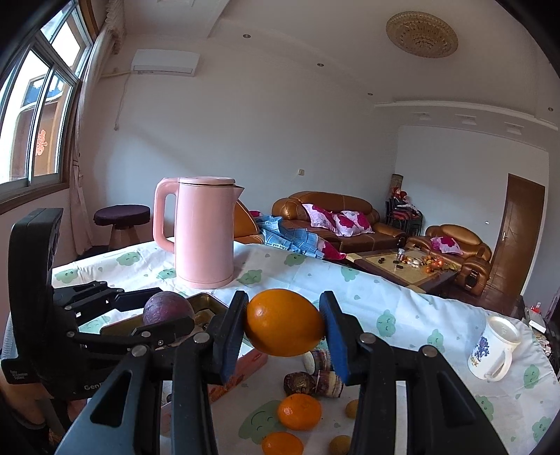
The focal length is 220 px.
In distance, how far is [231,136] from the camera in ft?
7.654

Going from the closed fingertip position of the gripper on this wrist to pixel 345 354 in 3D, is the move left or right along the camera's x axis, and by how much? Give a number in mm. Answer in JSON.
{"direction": "right", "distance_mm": 21}

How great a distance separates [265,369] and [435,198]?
4480 mm

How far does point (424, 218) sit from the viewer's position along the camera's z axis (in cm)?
363.8

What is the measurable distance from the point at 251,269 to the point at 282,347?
17.18 inches

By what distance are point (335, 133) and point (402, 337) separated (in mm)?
3413

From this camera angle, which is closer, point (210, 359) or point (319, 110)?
point (210, 359)

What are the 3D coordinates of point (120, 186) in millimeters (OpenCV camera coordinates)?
(-1788, -600, 1820)

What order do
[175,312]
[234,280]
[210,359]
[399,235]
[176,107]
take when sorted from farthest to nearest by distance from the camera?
[399,235]
[176,107]
[234,280]
[175,312]
[210,359]

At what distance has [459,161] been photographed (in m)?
2.855

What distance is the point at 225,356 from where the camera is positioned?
0.066 metres

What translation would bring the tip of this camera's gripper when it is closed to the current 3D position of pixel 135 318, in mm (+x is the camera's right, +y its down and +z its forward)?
(-210, 73, 110)

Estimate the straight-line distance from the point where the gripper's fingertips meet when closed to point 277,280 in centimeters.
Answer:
35.9

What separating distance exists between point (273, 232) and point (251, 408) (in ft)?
4.391

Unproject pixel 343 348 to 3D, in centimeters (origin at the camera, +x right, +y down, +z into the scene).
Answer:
(2.2, 3.9, 6.9)

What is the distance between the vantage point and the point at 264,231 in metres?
1.466

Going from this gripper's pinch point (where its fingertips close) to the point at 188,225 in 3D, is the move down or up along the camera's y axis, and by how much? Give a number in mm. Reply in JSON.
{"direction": "up", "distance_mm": 68}

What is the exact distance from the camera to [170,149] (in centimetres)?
201.3

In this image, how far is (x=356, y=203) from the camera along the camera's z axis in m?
3.373

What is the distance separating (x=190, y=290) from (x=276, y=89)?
2.932 meters

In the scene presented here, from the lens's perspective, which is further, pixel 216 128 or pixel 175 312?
pixel 216 128

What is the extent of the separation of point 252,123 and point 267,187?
2.891ft

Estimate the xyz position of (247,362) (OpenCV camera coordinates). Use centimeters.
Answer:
(-4.2, 14.6, 22.8)

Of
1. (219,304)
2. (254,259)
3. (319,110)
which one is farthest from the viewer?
(319,110)

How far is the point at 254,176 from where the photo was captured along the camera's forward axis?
104.33 inches

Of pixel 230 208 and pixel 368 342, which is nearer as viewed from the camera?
pixel 368 342

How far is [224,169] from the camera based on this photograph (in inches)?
95.54
